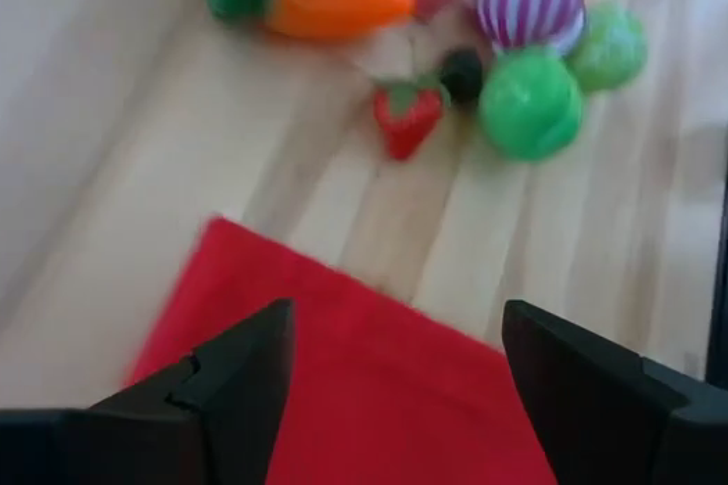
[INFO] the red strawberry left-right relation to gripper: Right
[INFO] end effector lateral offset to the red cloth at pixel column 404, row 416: 0.01 m to the right
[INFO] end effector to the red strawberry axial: 0.15 m
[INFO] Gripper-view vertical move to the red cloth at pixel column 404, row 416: Down
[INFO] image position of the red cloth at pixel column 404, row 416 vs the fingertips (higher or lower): Lower
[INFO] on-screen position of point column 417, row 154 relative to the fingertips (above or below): Above
